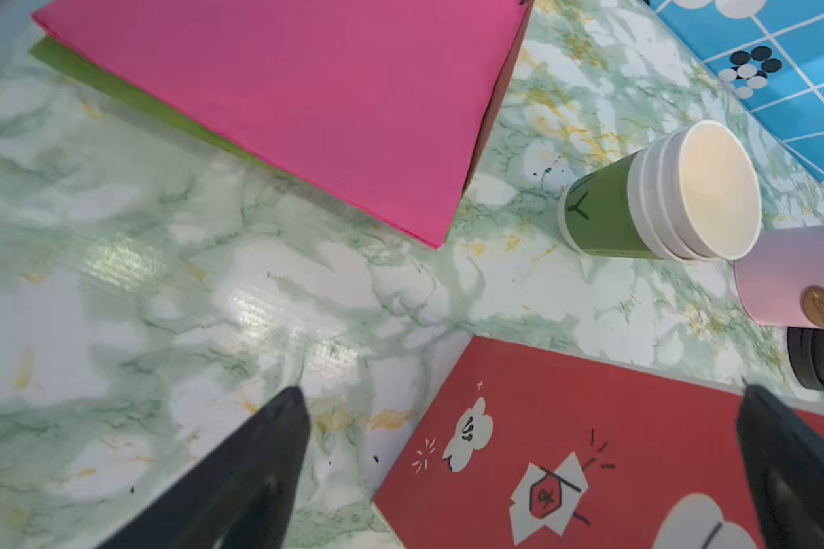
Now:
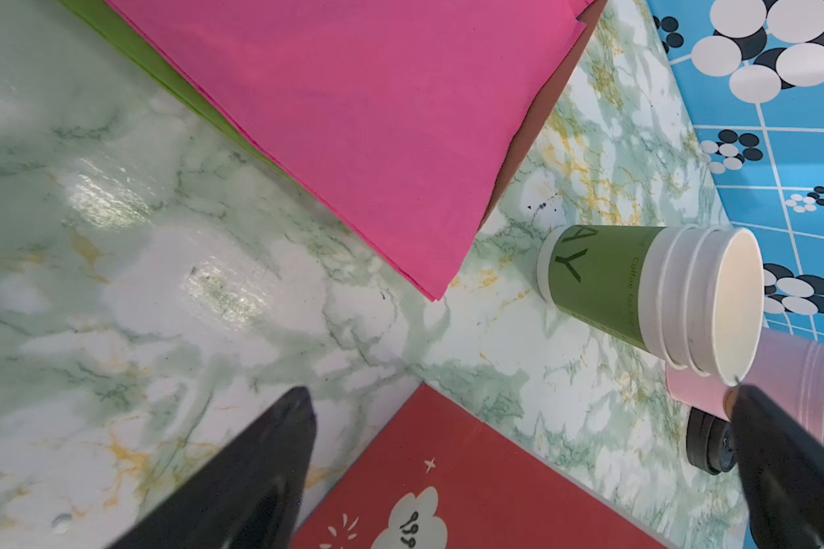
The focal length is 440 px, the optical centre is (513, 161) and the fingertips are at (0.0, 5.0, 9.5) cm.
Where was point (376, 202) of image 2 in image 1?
[365, 183]
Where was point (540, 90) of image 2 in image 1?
[501, 70]
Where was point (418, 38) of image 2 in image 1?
[373, 59]
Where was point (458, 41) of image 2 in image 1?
[408, 53]
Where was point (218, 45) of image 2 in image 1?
[230, 103]
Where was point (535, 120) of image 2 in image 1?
[499, 94]
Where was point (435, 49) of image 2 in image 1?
[390, 64]
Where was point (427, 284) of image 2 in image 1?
[427, 235]
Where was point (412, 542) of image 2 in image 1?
[470, 437]
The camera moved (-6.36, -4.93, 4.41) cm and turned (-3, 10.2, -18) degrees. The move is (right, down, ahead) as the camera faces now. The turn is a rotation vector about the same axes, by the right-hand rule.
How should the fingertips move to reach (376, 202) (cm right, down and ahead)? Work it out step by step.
In image 1: (365, 183)
Lens distortion: small
Without the rotation = (365, 183) rotated by (3, -10.2, 18) degrees = (276, 98)
Parallax in y = 98 - 202 = -104 px
Pixels from centre = 98 - 161 = -63 px
Depth = (focal length * move down - pixels from centre * move ahead) / parallax = (440 * (-4.93) - (-63) * 4.41) / (-104) = (-2169.2 - (-277.83)) / (-104) = -1891.37 / (-104) = 18.2 cm
Right of the camera = (x - centre x) * depth / focal length = (376 - 513) * 18.2 / 440 = -5.7 cm
Down from the camera = (y - centre y) * depth / focal length = (202 - 161) * 18.2 / 440 = 1.7 cm
Offset = (right, down, depth) - fingertips = (-5.7, 1.7, 18.2) - (0.0, 5.0, 9.5) = (-5.7, -3.3, 8.7) cm
Would closing now pinch that exact spot? no
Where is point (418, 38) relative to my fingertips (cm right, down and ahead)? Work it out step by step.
In image 1: (373, 59)
Lens distortion: small
Without the rotation = (373, 59) rotated by (3, -10.2, 18) degrees = (326, -28)
Parallax in x = 326 - 418 = -92 px
Pixels from centre = 326 - 513 = -187 px
Depth = (focal length * move right - pixels from centre * move ahead) / parallax = (440 * (-6.36) - (-187) * 4.41) / (-92) = (-2798.4 - (-824.67)) / (-92) = -1973.73 / (-92) = 21.5 cm
Right of the camera: about -4.6 cm
Down from the camera: about -5.6 cm
Offset = (right, down, depth) - fingertips = (-4.6, -5.6, 21.5) - (0.0, 5.0, 9.5) = (-4.6, -10.6, 12.0) cm
Would closing now pinch that exact spot? no
